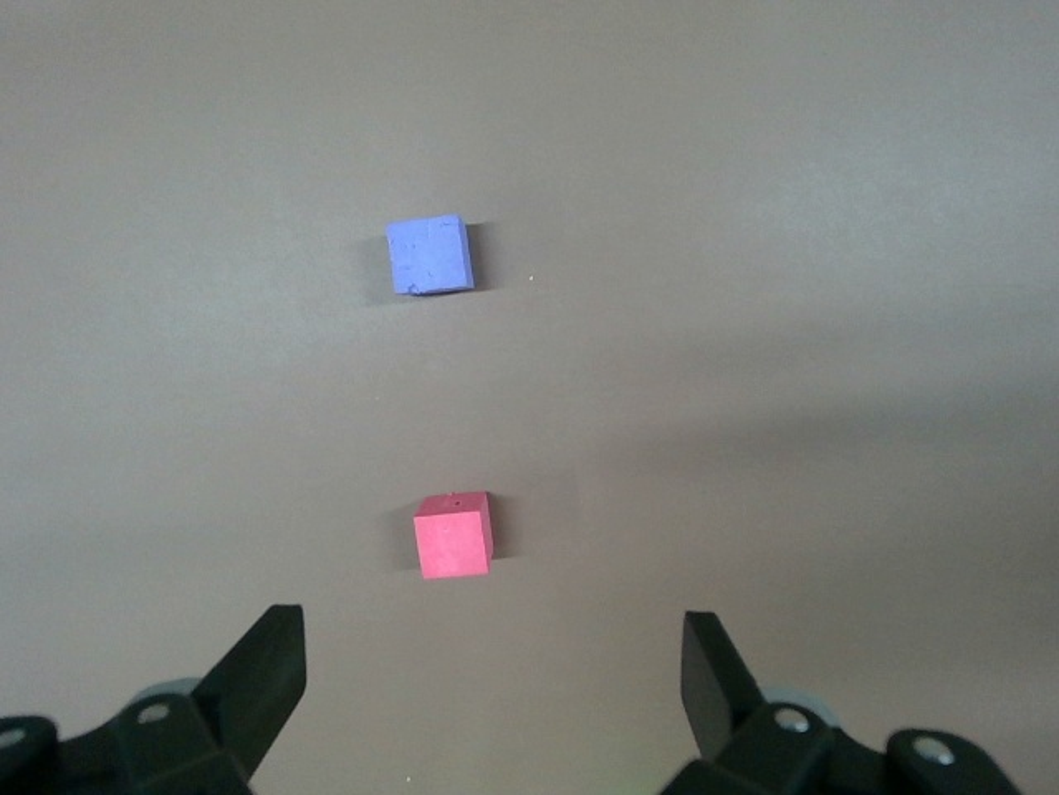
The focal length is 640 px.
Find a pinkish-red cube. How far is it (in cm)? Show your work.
Location: (450, 535)
Edge pixels: (449, 494), (458, 577)
Size in the image = sqrt((458 - 449)^2 + (577 - 494)^2) = 83 px
Physical size ≈ 7.6 cm
Distance = focal length * physical size / size in the image = 640 * 7.6 / 83 = 58.6 cm
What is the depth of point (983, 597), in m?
0.627
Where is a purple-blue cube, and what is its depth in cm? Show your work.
Location: (431, 259)
Edge pixels: (389, 261), (471, 251)
Size in the image = sqrt((471 - 389)^2 + (261 - 251)^2) = 83 px
Physical size ≈ 6.8 cm
Distance = focal length * physical size / size in the image = 640 * 6.8 / 83 = 52.4 cm
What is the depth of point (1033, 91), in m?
0.558
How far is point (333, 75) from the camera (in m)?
0.563
